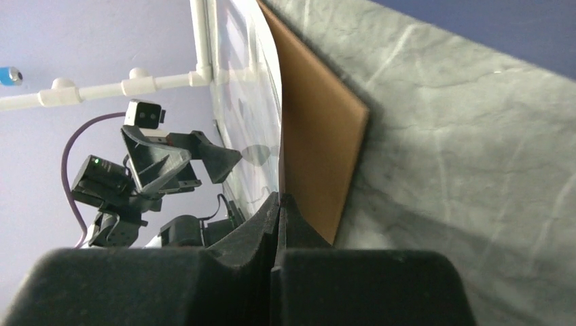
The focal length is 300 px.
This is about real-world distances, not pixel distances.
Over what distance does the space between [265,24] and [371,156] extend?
0.129 metres

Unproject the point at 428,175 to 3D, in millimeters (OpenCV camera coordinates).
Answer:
(44, 5, 96)

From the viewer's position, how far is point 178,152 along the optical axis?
0.362m

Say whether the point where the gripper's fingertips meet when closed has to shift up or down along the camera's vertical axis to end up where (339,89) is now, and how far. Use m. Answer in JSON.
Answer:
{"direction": "up", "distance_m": 0.050}

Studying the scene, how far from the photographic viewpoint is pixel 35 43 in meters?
0.661

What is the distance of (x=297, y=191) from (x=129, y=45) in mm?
727

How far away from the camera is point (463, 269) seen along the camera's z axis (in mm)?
89

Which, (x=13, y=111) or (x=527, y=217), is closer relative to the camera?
(x=527, y=217)

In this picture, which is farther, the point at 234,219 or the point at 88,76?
the point at 88,76

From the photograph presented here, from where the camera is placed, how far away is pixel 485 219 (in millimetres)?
79

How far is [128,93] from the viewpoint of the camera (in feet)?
2.017

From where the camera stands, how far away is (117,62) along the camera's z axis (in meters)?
0.720

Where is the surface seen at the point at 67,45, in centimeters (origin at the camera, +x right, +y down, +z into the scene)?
(-52.8, -27.2, 68.0)

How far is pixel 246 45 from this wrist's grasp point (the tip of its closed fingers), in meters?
0.192

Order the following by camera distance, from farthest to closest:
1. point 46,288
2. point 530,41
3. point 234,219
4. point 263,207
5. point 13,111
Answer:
point 13,111 > point 234,219 > point 263,207 > point 530,41 > point 46,288

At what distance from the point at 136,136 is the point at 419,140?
38.5 centimetres

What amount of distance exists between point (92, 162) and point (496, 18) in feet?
1.620

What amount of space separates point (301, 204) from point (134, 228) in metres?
0.398

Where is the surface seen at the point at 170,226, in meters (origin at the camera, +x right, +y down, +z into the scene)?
(-0.243, 0.127, 0.578)

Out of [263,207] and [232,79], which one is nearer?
[263,207]

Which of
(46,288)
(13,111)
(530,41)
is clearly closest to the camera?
(46,288)

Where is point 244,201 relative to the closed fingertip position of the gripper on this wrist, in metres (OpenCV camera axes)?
(-0.082, 0.052, 0.378)

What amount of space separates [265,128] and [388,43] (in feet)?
0.569

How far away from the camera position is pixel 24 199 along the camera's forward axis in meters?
0.719

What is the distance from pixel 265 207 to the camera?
0.389 feet

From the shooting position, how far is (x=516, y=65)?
65 millimetres

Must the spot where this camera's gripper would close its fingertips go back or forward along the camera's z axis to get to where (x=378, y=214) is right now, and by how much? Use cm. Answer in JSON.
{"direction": "back", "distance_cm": 2.2}
